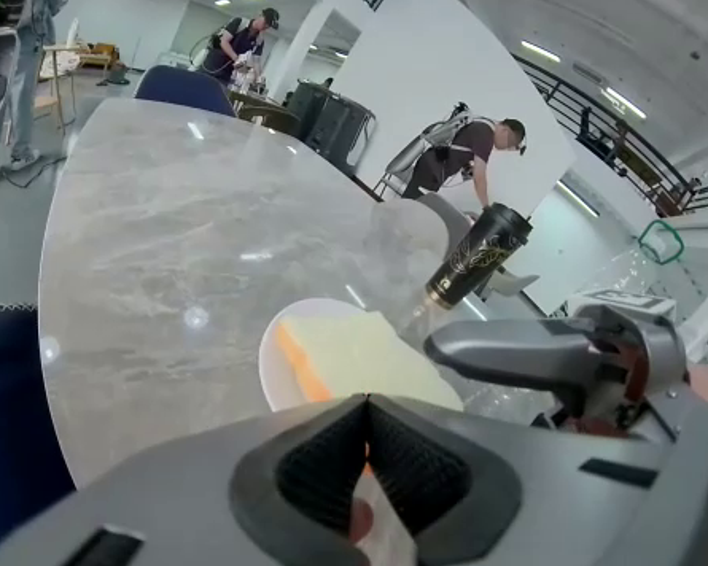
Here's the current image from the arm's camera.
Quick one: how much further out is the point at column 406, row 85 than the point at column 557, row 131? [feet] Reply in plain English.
By about 3 ft.
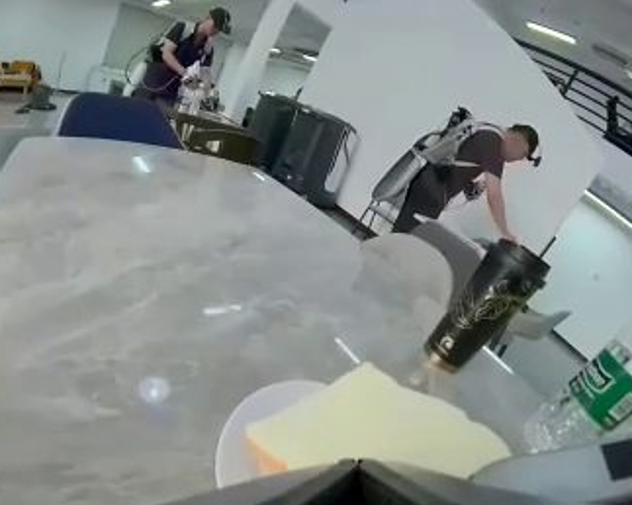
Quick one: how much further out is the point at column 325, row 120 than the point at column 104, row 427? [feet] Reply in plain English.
By about 10 ft.
